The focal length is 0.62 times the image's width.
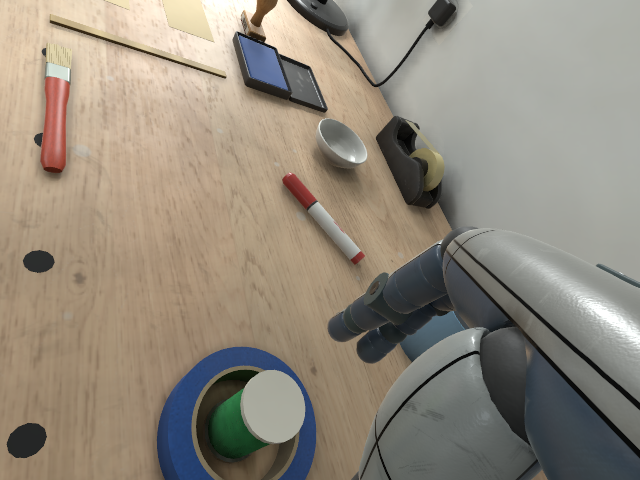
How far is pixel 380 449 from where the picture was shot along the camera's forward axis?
0.085 meters

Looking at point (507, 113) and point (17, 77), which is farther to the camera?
point (507, 113)

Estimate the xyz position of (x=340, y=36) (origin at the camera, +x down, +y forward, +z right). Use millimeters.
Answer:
(-447, 880, 45)

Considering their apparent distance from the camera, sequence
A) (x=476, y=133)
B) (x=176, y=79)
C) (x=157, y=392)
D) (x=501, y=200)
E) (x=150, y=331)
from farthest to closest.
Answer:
1. (x=476, y=133)
2. (x=501, y=200)
3. (x=176, y=79)
4. (x=150, y=331)
5. (x=157, y=392)

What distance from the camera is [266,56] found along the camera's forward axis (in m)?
0.615

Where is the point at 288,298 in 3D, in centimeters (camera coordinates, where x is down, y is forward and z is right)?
(5.8, 39.7, -3.1)

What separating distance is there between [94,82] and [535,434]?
1.572ft

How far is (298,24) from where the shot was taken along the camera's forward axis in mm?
788

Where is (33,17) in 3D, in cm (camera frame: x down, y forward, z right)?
(-23.0, 41.5, -29.7)

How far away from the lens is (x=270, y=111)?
1.849ft

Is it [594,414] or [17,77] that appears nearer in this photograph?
[594,414]

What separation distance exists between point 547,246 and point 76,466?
279 mm

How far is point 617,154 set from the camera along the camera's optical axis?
0.495 m

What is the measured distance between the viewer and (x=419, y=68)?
76.0 cm

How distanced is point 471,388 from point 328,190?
1.547 ft

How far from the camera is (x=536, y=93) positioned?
0.580 meters

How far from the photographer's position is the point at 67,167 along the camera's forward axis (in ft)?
1.125

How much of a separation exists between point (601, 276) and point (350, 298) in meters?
0.373

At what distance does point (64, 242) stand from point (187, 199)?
11.8 centimetres

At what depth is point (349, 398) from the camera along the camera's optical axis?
372 millimetres

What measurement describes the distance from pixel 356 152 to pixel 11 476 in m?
0.513

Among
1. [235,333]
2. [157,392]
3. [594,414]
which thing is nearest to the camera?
[594,414]

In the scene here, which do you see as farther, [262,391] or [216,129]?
[216,129]
